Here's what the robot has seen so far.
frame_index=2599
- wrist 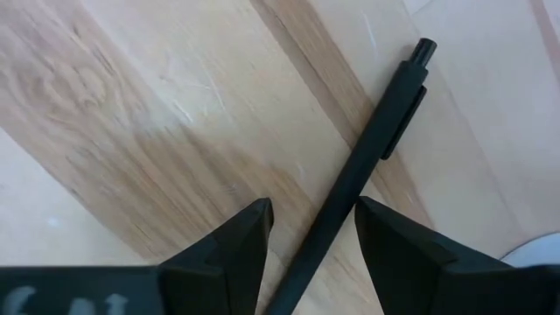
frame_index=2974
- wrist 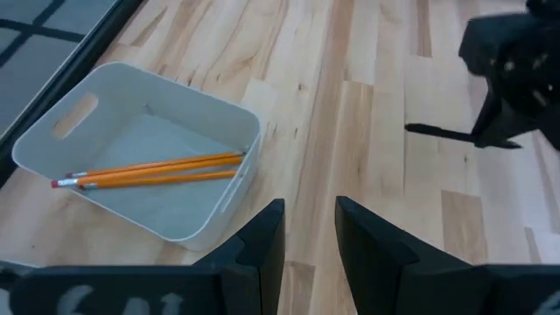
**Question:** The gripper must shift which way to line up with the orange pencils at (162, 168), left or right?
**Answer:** I'd say left.

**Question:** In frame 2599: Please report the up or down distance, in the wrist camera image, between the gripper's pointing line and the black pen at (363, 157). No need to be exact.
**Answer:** You need 0.02 meters up.

